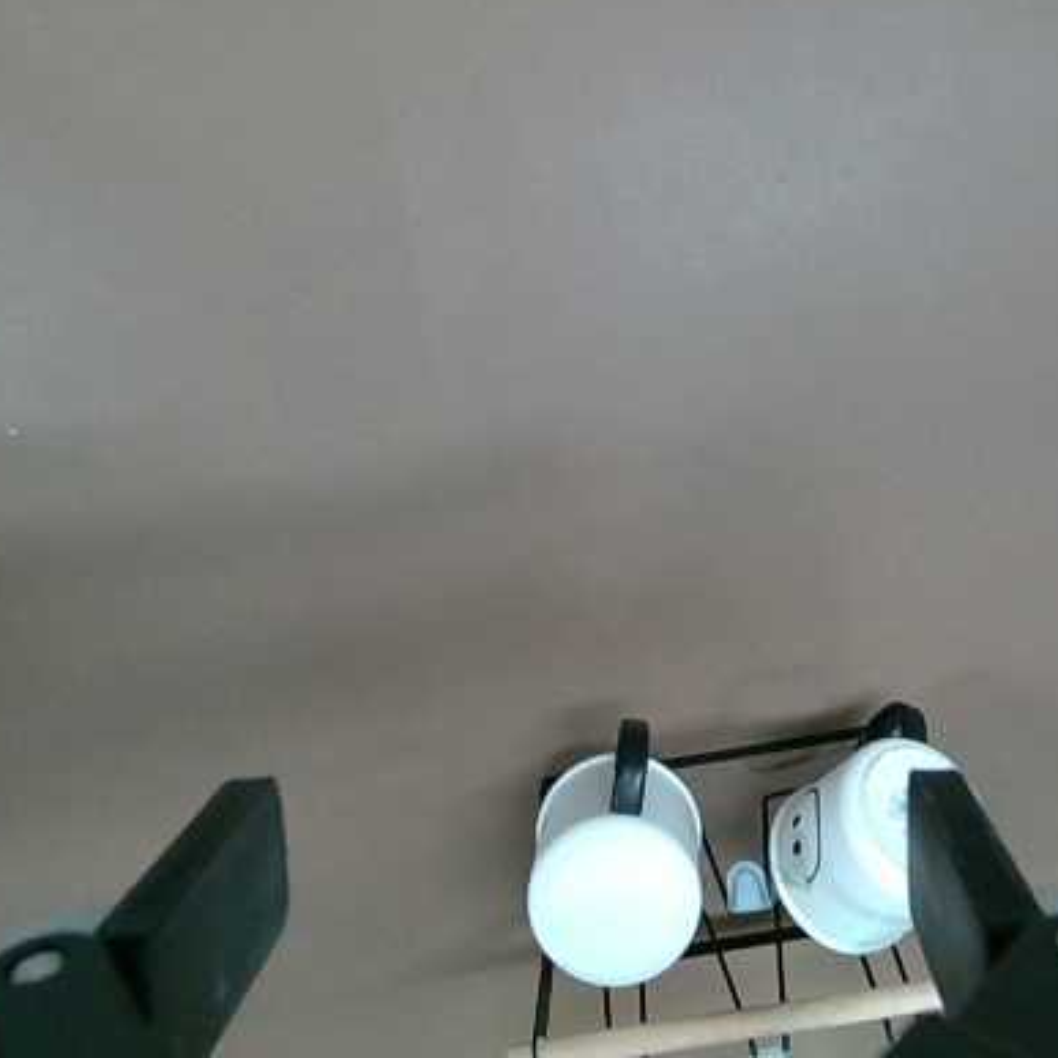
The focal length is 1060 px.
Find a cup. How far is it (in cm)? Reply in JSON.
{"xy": [616, 892], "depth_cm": 51.3}
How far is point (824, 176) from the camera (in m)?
0.611
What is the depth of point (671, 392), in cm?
62.0
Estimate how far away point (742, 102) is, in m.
0.605
